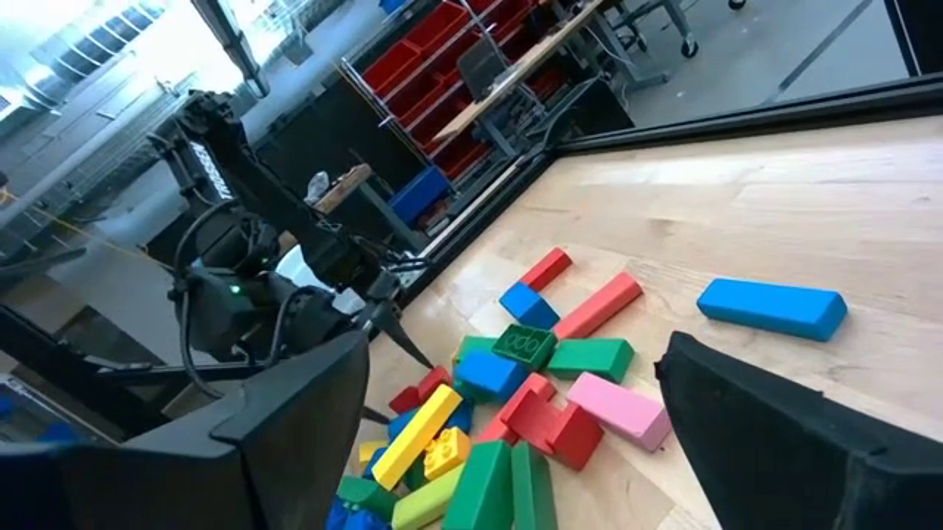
[request] Which side of the frame, left or right, holds the red block seen at column 621, row 292?
[reply] right
[request] If the gripper always grabs whichever remaining object is closest to the camera, would it grab the blue block seen at column 800, row 311 later than the red block seen at column 621, row 292?
[reply] no
[request] If this image were mirrored left-to-right, would the red block seen at column 621, row 292 then be to the right or left of the blue block seen at column 800, row 311?
[reply] right
[request] Quick one: tapping the green block seen at column 597, row 355 to move it farther from the blue block seen at column 800, row 311. left or right side, as seen in the image?
[reply] right
[request] After exchanging the positions of the red block seen at column 621, row 292 and the blue block seen at column 800, row 311, would the camera see the blue block seen at column 800, row 311 as the more distant of the two?
[reply] yes
